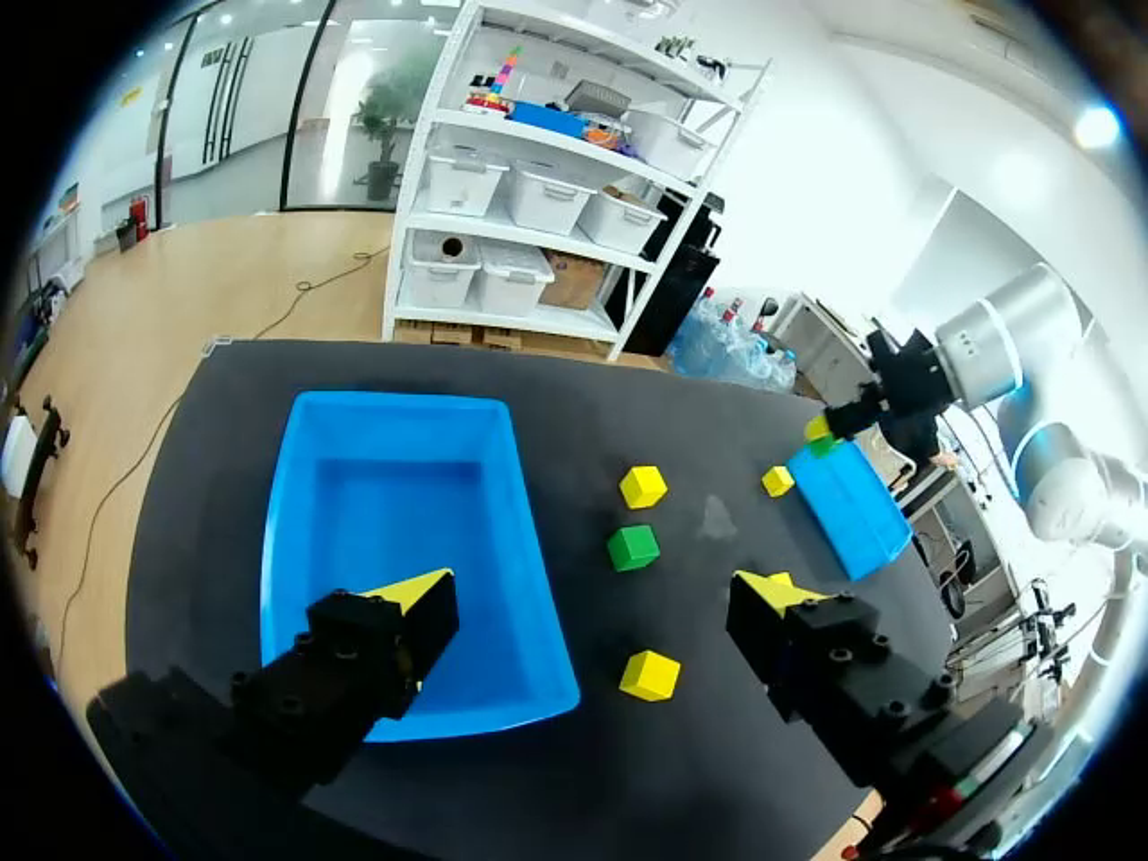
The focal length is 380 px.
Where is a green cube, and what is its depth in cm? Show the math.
Location: (632, 546)
Edges: (610, 555), (656, 540)
Apparent size = sqrt((656 - 610)^2 + (555 - 540)^2) = 48 px
Actual size: about 4.1 cm
Distance = focal length * actual size / apparent size = 380 * 4.1 / 48 = 32.5 cm
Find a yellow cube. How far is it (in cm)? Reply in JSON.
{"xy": [652, 673], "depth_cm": 23.1}
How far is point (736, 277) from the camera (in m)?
2.221
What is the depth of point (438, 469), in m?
0.306
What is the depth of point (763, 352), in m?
1.836
